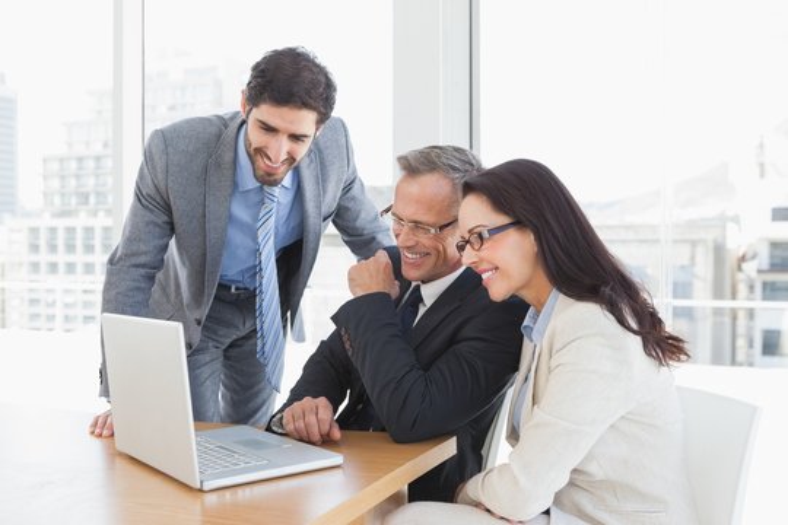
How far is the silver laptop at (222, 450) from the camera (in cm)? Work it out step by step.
Edge pixels: (103, 313), (301, 473)
Actual size ≈ 38.4 cm
Apparent size = √((301 − 103)² + (473 − 313)²) = 255 px
Focal length ≈ 970 px
Distance = focal length × actual size ÷ apparent size = 970 × 38.4 ÷ 255 = 146.1 cm
